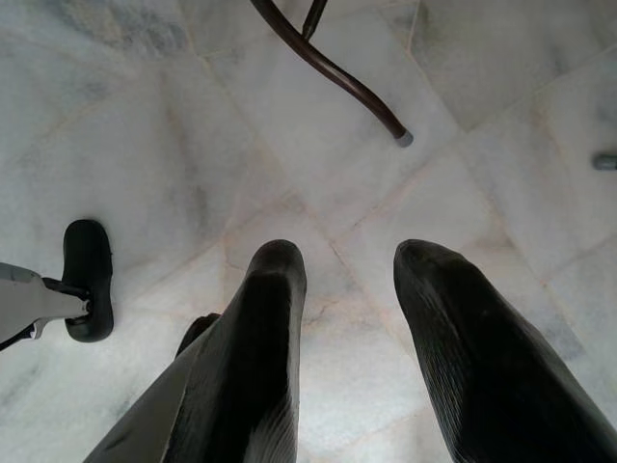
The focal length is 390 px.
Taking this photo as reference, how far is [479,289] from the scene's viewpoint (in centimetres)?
6.9

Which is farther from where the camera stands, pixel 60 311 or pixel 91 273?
pixel 91 273

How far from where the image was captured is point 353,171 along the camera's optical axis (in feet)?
2.15

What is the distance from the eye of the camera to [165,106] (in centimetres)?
64.6

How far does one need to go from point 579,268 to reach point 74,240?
0.84m

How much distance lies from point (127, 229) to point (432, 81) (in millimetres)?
571

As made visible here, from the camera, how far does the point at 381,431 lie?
0.64 m

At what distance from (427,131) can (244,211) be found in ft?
1.11

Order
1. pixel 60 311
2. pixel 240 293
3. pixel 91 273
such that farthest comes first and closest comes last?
pixel 91 273, pixel 60 311, pixel 240 293

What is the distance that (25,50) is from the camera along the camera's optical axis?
64.3 centimetres

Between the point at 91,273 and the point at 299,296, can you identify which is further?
the point at 91,273

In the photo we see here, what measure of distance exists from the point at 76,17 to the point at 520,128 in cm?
77.4

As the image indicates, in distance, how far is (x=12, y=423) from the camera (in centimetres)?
62.8

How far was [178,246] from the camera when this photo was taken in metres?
0.64

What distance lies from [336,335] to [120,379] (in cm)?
36.0

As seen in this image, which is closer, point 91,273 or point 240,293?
point 240,293

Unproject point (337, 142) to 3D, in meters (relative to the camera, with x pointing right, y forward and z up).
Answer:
(0.049, 0.655, 0.143)

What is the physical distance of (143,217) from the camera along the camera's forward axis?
64.0cm

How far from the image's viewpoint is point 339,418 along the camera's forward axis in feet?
2.10

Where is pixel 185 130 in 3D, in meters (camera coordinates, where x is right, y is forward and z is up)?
(-0.206, 0.647, 0.161)

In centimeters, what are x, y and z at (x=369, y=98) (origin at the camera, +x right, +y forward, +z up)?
(8.8, 56.3, 18.6)

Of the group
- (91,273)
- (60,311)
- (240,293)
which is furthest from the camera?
(91,273)

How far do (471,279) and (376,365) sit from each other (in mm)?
619
